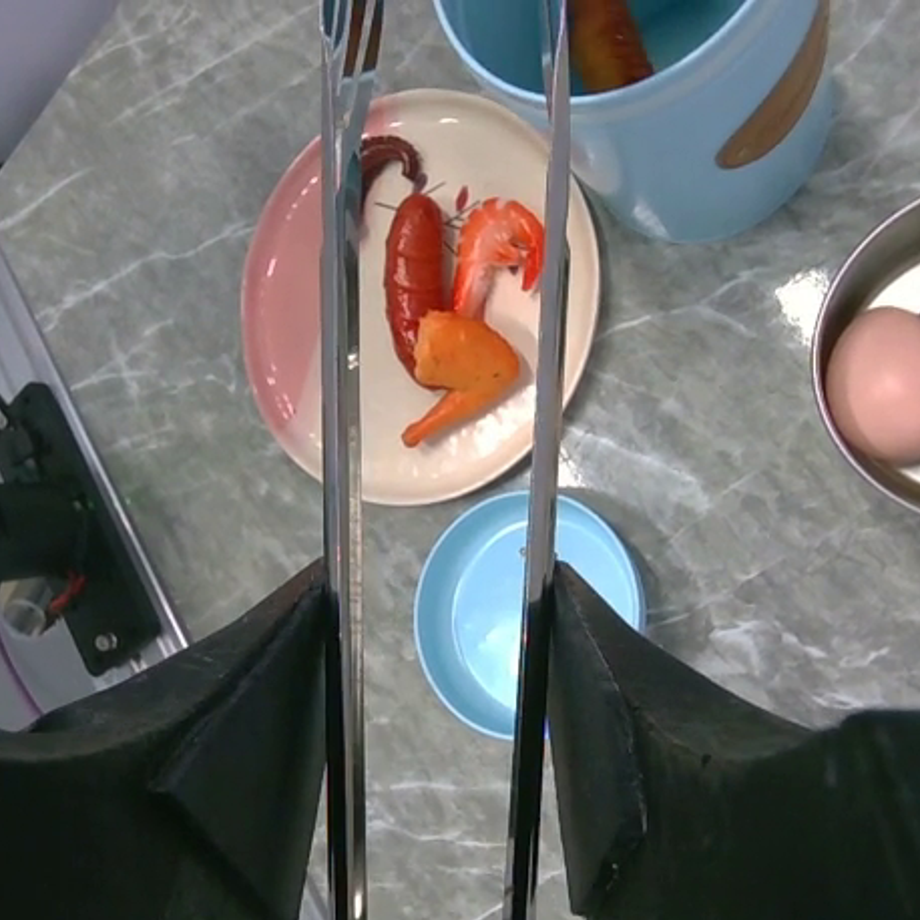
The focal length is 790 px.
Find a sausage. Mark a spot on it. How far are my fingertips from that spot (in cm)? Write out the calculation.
Where the fingertips would meet: pixel (440, 576), depth: about 14.9 cm
Sausage: pixel (416, 240), depth: about 37.8 cm
Ahead = object depth - fingertip depth = 37.8 - 14.9 = 22.9 cm
Right of the fingertips: about -1.9 cm
Down from the fingertips: about -13.2 cm
Distance = sqrt(ahead^2 + right^2 + down^2) = sqrt(22.9^2 + (-1.9)^2 + (-13.2)^2) = 26.5 cm
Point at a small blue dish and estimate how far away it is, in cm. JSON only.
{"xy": [469, 593], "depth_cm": 39.3}
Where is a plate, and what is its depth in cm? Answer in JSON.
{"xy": [469, 139], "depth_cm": 38.9}
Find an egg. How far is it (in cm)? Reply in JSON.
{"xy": [898, 382], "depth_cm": 27.9}
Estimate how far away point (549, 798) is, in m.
0.392
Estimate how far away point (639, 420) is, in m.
0.365
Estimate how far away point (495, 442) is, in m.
0.386
